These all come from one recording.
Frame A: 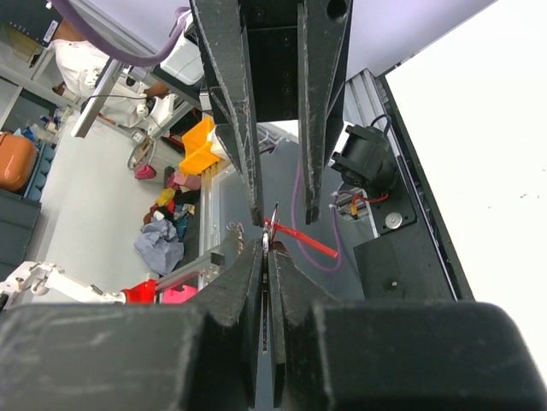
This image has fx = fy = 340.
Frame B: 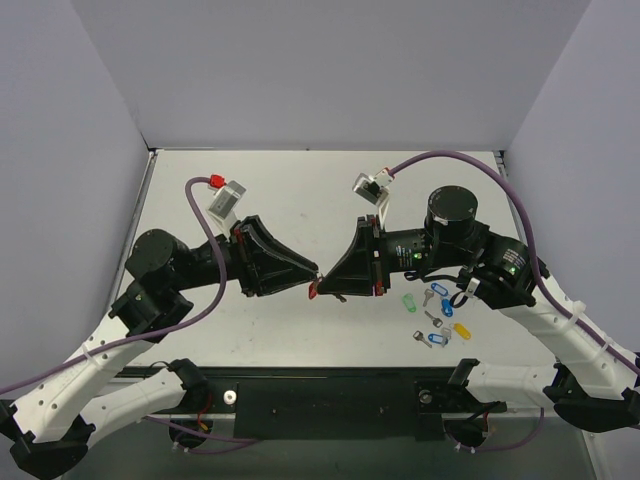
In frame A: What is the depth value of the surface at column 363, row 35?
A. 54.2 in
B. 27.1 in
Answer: B. 27.1 in
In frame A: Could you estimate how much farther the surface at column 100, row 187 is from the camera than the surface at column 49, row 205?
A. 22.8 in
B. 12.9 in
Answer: B. 12.9 in
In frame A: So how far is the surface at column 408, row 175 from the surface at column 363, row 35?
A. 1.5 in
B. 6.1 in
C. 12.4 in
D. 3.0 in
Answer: C. 12.4 in
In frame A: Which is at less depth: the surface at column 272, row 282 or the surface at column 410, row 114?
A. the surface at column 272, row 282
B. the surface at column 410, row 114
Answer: A. the surface at column 272, row 282
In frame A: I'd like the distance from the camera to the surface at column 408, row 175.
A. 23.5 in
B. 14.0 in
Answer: A. 23.5 in
